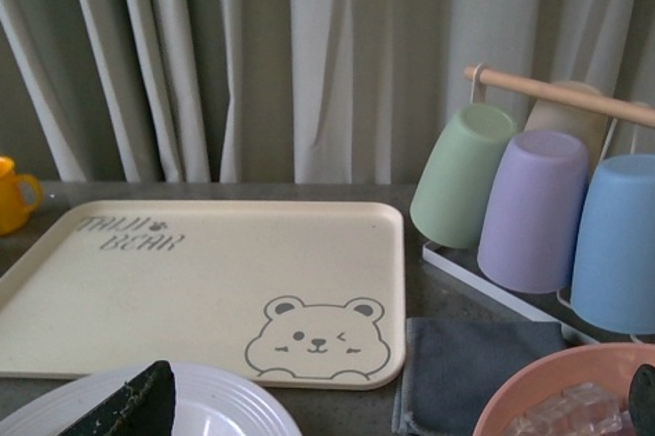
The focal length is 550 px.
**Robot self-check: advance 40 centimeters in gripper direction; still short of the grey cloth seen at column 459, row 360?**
No.

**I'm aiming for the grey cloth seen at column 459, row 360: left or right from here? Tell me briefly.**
Going by the photo, right.

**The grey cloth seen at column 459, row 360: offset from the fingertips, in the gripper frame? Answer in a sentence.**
The gripper should go 6.7 centimeters right, 20.0 centimeters down and 23.7 centimeters forward.

